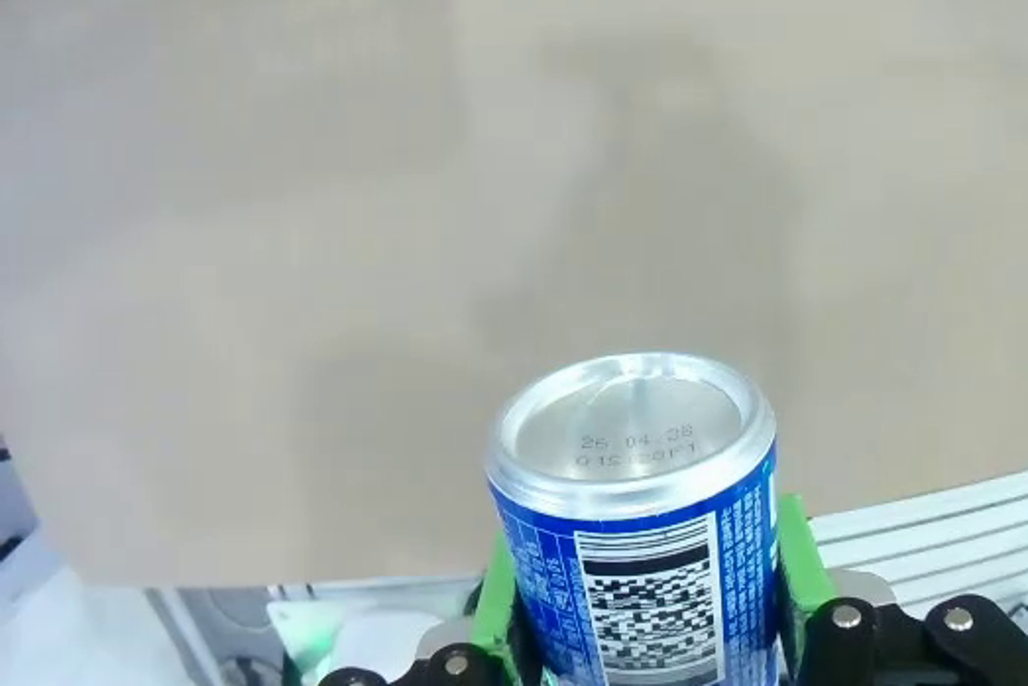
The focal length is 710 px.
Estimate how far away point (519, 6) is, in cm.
27.8
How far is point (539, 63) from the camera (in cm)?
28.7
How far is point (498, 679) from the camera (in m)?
0.101
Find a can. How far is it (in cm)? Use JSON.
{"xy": [631, 464], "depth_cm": 10.7}
